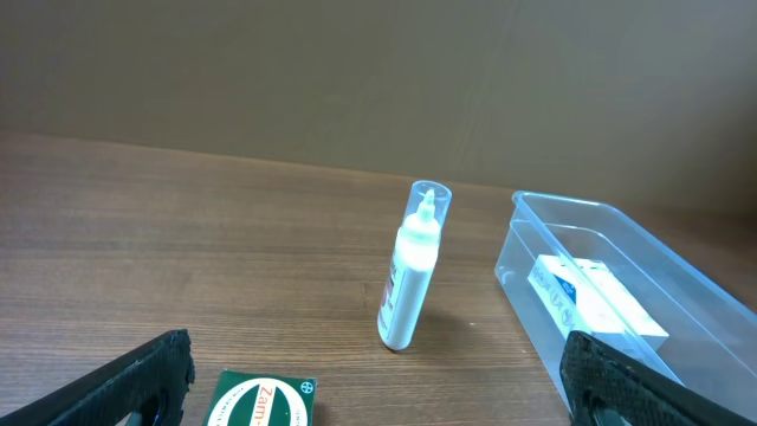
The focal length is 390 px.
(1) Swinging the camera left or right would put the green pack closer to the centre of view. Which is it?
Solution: left
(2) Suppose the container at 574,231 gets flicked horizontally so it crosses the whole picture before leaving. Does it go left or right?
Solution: left
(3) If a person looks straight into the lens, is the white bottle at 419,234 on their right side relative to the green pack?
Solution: no
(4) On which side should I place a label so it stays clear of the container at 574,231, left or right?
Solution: left
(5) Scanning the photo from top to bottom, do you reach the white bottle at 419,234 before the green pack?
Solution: yes
